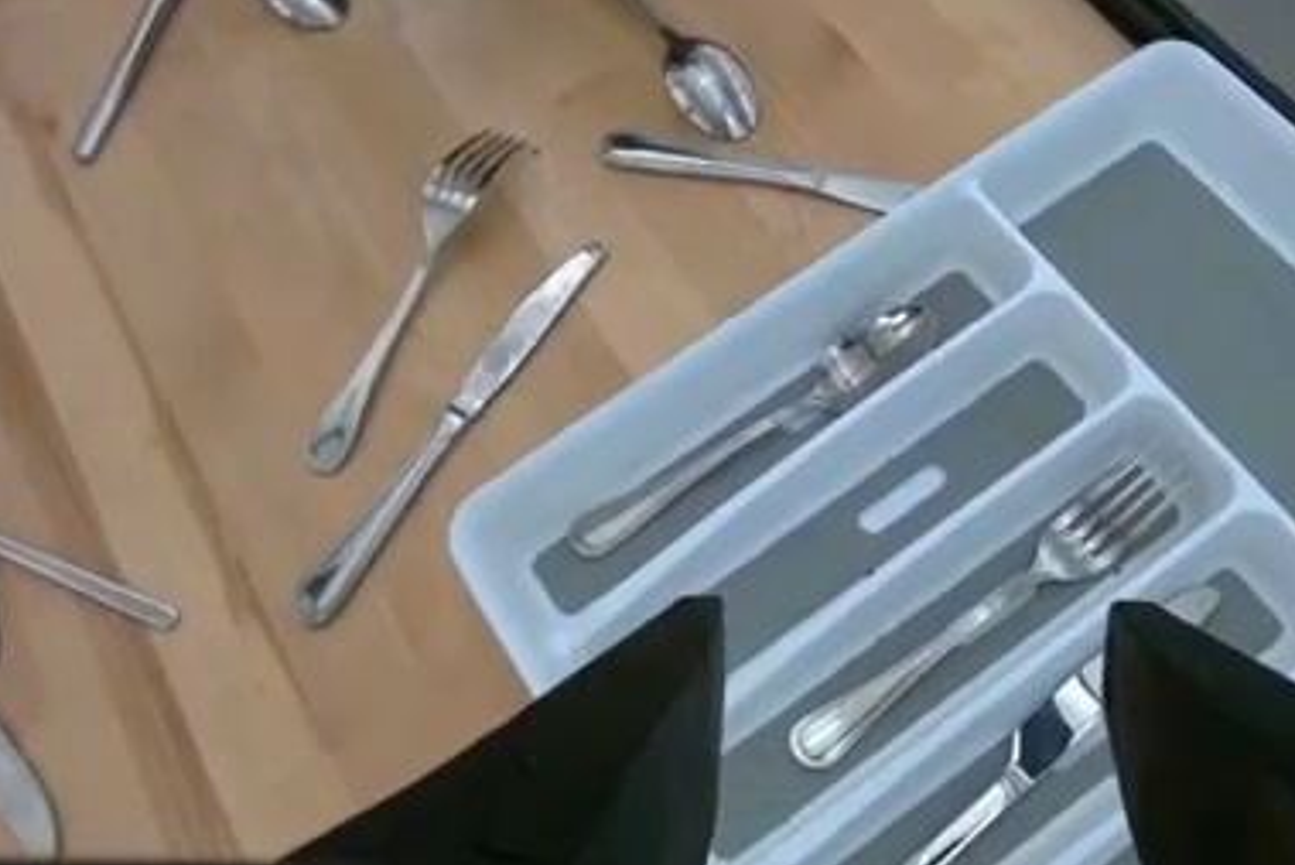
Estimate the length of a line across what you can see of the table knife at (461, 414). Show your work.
Actual size: about 21.1 cm
Opposite edges: (305, 616), (595, 244)
Size in pixels = sqrt((595 - 305)^2 + (616 - 244)^2) = 472 px
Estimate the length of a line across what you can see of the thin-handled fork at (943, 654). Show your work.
Actual size: about 18.2 cm
Opposite edges: (806, 765), (1157, 482)
Size in pixels = sqrt((1157 - 806)^2 + (765 - 482)^2) = 451 px
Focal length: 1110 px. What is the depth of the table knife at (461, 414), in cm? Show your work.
Distance from the camera = focal length * actual size / size in pixels = 1110 * 21.1 / 472 = 49.6 cm
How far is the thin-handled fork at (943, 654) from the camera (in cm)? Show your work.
Distance from the camera = focal length * actual size / size in pixels = 1110 * 18.2 / 451 = 44.8 cm
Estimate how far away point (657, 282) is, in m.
0.523
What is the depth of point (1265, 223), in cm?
49.6
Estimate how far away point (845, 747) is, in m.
0.433
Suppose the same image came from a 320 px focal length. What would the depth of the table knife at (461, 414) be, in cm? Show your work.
Distance from the camera = focal length * actual size / size in pixels = 320 * 21.1 / 472 = 14.3 cm
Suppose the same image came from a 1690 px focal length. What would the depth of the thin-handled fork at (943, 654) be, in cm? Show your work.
Distance from the camera = focal length * actual size / size in pixels = 1690 * 18.2 / 451 = 68.2 cm
